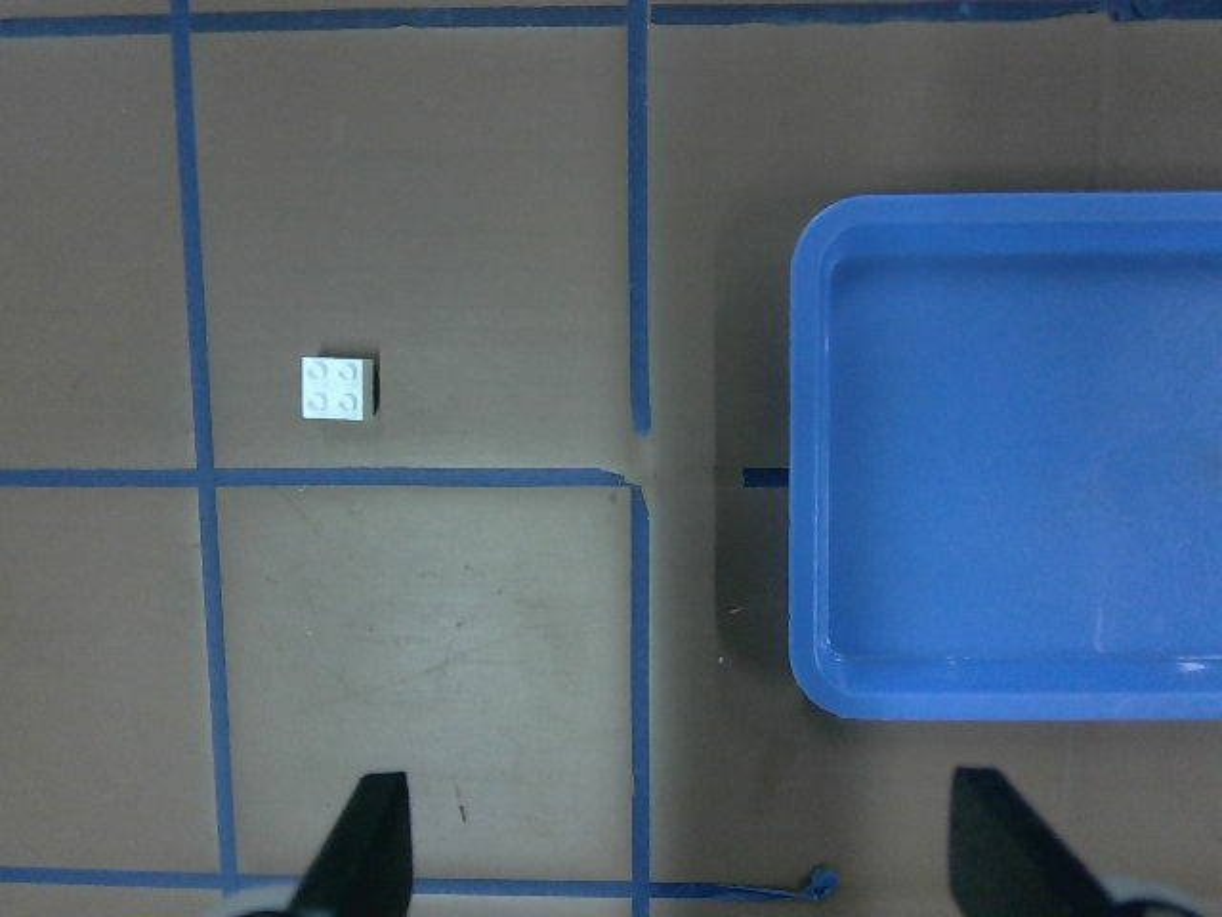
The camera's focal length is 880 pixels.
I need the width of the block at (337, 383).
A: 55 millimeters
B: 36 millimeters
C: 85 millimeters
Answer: B
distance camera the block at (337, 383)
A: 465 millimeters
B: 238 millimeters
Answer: A
